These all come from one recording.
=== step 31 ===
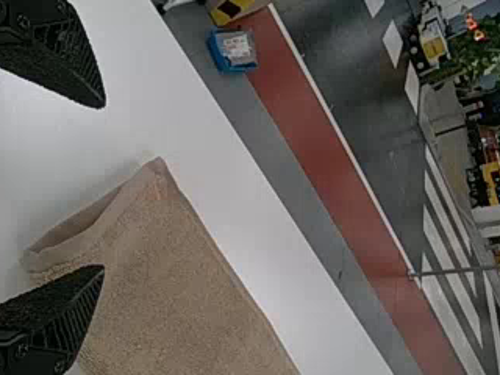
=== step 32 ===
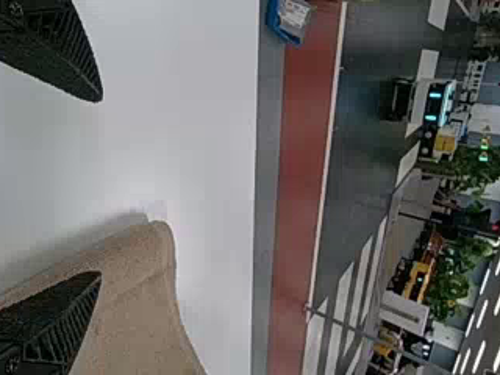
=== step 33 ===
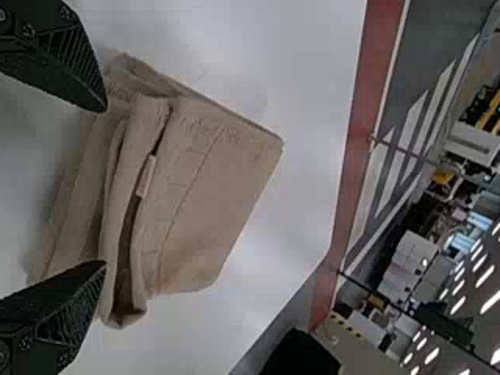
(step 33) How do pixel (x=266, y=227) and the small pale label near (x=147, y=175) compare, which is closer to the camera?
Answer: the small pale label near (x=147, y=175)
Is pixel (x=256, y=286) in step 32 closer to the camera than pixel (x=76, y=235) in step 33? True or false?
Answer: false
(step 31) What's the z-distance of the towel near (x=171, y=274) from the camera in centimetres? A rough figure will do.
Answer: ~32 centimeters
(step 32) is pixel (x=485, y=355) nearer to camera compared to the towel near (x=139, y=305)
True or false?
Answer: false
